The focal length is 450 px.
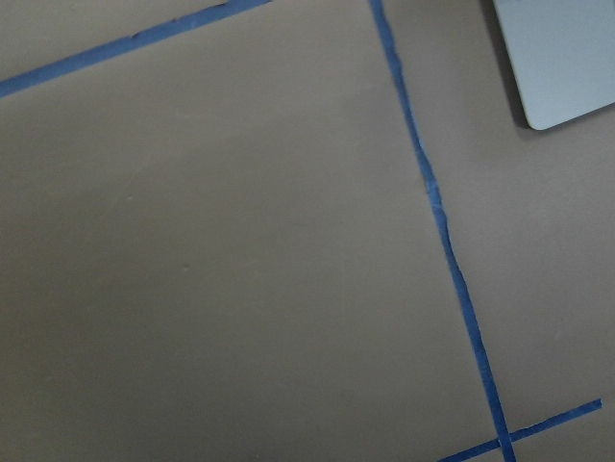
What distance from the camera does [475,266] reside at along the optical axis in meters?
0.354

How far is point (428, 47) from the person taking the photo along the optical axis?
1.053ft

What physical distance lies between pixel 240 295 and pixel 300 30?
7.74 inches

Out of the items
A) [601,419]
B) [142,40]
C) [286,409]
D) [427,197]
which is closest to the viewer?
[142,40]

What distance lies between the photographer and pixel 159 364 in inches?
13.65

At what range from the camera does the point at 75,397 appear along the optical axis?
34.6cm

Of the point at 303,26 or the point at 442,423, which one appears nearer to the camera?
the point at 303,26

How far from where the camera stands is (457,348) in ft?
1.199

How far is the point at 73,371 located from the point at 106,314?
53 millimetres

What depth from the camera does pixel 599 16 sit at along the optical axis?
322mm

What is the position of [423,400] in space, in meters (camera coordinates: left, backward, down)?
(-0.096, -0.371, 0.139)

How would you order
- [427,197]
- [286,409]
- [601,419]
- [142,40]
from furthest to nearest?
[601,419], [286,409], [427,197], [142,40]

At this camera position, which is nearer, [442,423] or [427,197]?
[427,197]

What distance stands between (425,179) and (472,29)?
0.365 ft

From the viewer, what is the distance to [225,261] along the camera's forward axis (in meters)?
0.337

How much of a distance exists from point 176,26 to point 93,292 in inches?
7.85

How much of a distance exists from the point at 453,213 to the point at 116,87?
0.261 m

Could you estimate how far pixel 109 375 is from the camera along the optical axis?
345 millimetres

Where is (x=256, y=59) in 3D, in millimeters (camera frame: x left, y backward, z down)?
(36, -313, -122)

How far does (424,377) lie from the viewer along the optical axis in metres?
0.368

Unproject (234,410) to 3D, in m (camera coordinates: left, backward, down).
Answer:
(0.059, -0.359, 0.142)

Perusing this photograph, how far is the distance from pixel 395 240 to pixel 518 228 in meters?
0.099

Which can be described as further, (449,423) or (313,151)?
(449,423)
